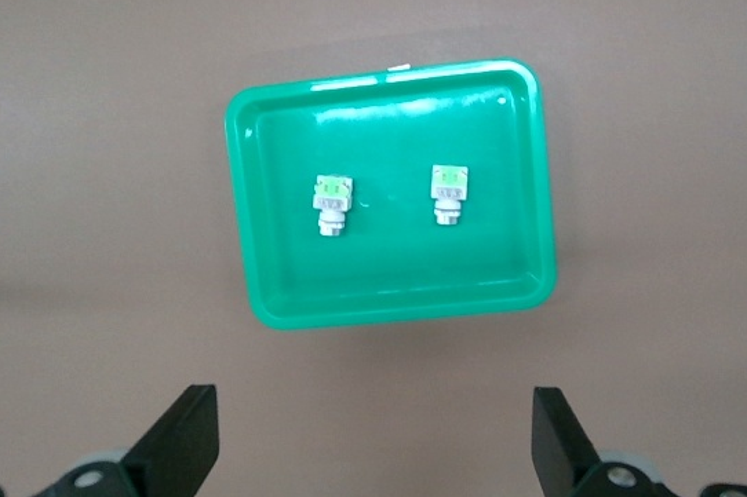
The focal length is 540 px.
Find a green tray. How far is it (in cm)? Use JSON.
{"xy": [376, 128], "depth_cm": 58.5}
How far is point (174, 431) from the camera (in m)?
0.124
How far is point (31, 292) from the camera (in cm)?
63.3
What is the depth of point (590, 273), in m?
0.595
